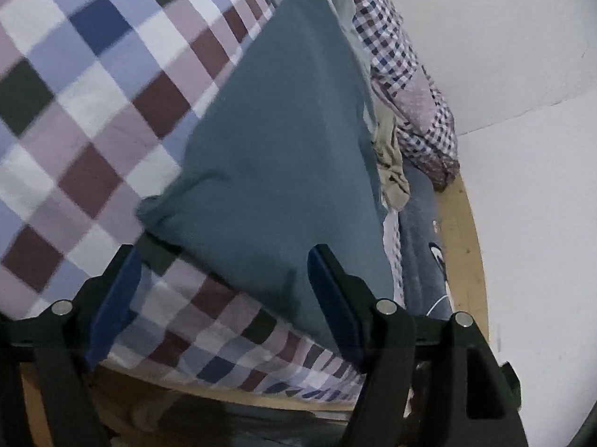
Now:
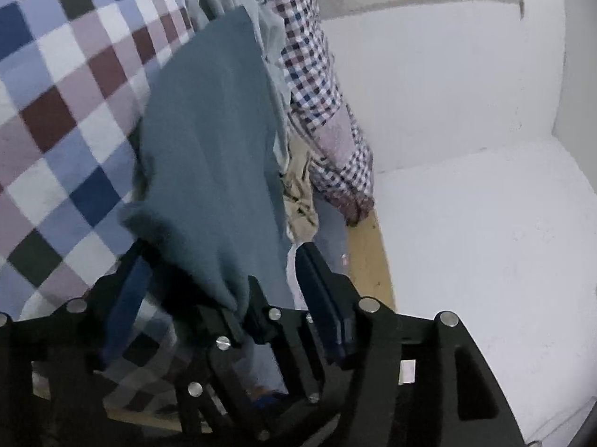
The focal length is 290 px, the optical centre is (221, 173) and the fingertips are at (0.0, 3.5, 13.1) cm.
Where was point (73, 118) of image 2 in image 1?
[186, 101]
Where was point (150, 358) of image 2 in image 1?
[268, 335]
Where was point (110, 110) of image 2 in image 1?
[219, 90]
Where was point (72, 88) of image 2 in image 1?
[180, 72]
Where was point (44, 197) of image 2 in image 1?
[164, 182]
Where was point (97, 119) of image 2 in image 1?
[209, 99]
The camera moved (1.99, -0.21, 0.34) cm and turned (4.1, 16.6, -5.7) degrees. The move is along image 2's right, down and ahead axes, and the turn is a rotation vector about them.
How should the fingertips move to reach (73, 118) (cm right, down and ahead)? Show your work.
Match in image 1: (186, 101)
Lens distortion: too large to triangulate
Estimated depth ≈ 12.9 cm
Right of the camera ≈ -7.4 cm
Down from the camera ≈ -2.7 cm
Offset = (right, down, depth) - fingertips = (-7.4, -2.7, 12.9) - (0.0, 3.5, 13.1) = (-7.4, -6.2, -0.2) cm
Between the fingers? no
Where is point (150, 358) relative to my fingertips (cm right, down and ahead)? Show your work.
Match in image 1: (268, 335)
Lens distortion: too large to triangulate
Estimated depth ≈ 17.3 cm
Right of the camera ≈ -5.1 cm
Down from the camera ≈ 13.3 cm
Offset = (right, down, depth) - fingertips = (-5.1, 13.3, 17.3) - (0.0, 3.5, 13.1) = (-5.1, 9.8, 4.2) cm
Between the fingers? no
